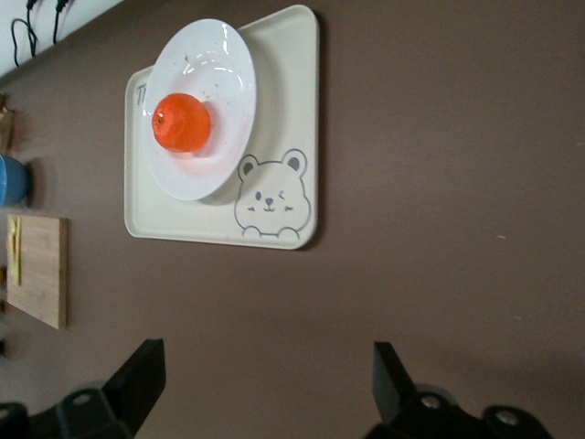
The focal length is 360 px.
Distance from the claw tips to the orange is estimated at 340 millimetres.
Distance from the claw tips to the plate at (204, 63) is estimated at 430 millimetres.
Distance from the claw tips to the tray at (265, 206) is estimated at 267 millimetres.
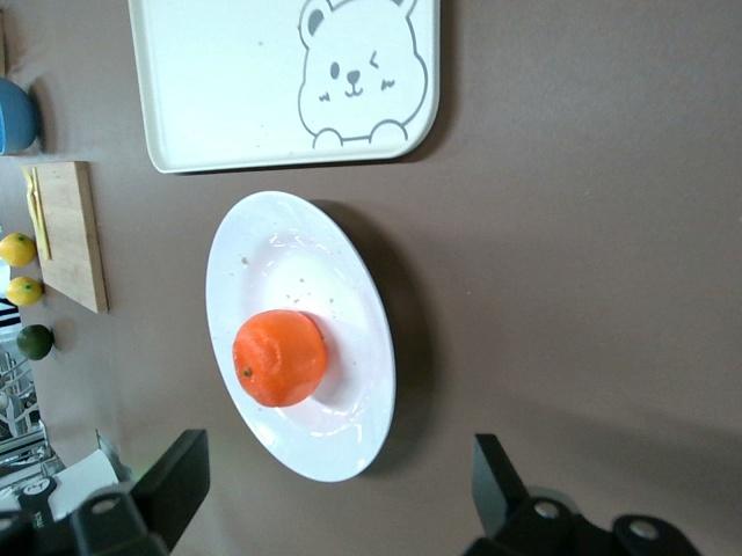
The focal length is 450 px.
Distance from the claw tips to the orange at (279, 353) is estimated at 167 millimetres.
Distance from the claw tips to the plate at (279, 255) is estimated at 232 millimetres.
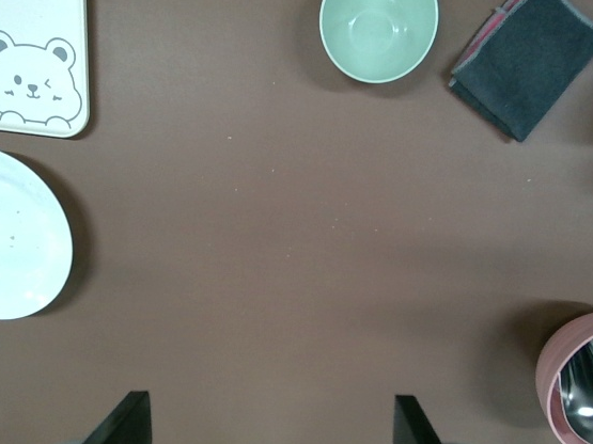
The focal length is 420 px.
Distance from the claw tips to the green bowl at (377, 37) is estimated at 433 millimetres.
